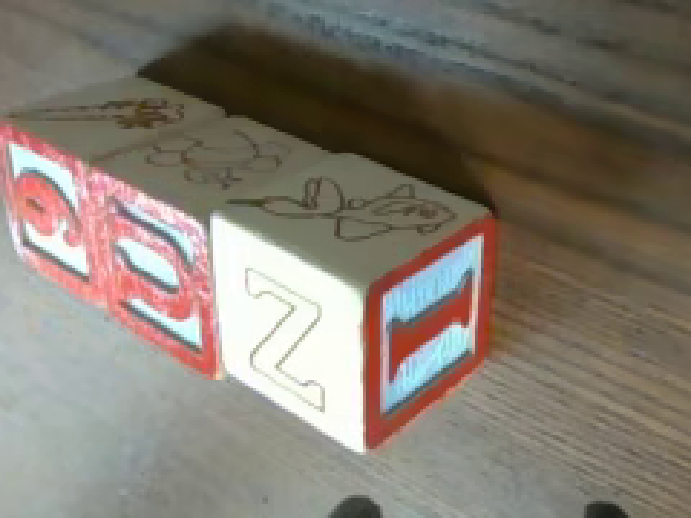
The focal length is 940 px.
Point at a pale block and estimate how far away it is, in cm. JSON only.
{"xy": [352, 248], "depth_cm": 12.8}
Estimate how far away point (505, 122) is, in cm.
13.6
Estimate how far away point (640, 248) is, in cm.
12.9
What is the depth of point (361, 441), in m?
0.133
